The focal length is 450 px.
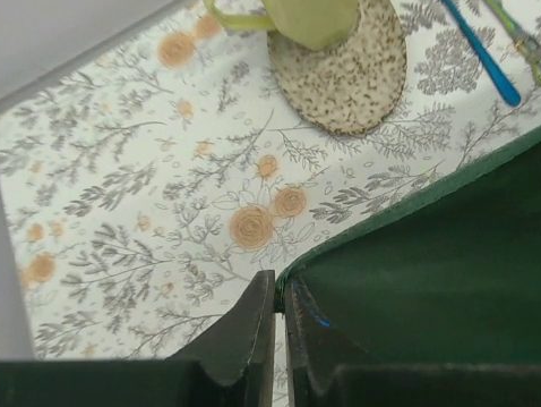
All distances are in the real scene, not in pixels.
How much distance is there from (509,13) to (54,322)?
494 millimetres

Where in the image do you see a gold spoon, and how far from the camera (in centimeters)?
[520,40], 35.9 centimeters

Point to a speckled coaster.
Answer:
(355, 74)

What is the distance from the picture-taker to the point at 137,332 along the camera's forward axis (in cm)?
39.9

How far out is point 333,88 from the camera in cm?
39.1

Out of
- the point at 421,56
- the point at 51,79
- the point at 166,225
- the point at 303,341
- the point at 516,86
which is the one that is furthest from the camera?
the point at 51,79

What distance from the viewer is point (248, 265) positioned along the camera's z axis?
38.3 centimetres

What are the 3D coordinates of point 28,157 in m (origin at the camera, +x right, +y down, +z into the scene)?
(-0.258, -0.049, 0.483)

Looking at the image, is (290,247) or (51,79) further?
(51,79)

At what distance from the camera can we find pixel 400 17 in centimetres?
39.5

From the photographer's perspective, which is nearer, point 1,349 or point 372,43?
point 372,43

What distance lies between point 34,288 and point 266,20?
13.31 inches

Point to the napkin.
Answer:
(497, 261)

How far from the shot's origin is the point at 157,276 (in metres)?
0.406

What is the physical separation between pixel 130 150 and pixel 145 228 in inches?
3.24

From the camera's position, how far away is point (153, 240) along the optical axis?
0.416 meters

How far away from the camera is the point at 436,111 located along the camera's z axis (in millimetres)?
367

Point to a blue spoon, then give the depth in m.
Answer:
[474,42], 0.368 m

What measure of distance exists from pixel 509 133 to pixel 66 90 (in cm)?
43.7

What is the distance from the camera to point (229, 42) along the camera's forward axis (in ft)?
1.446

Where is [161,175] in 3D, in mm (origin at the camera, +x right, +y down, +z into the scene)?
(-104, -27, 429)
